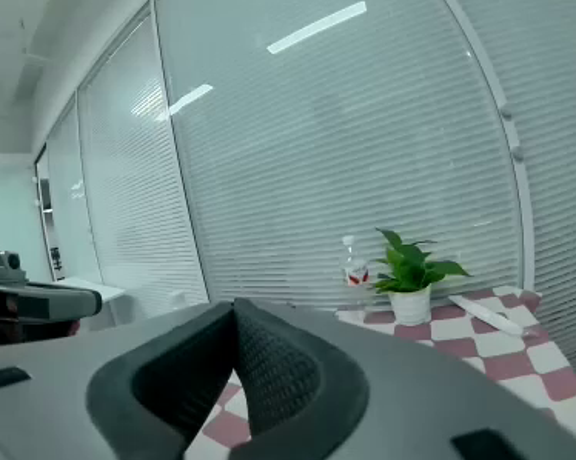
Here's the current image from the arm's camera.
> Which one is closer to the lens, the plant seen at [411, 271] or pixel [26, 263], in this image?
the plant seen at [411, 271]
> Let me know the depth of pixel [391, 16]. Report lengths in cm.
51.1 cm
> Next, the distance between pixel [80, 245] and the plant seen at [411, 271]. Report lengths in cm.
221.7 cm
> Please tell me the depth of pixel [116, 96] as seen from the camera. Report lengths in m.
1.011 m
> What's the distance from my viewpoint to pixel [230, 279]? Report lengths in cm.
93.3 cm
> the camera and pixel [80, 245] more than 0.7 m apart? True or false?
true
